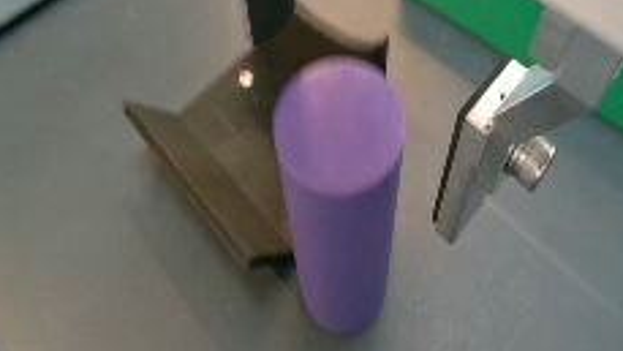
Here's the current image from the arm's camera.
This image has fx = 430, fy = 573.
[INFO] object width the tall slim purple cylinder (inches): 1.7
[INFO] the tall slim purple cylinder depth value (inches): 6.2
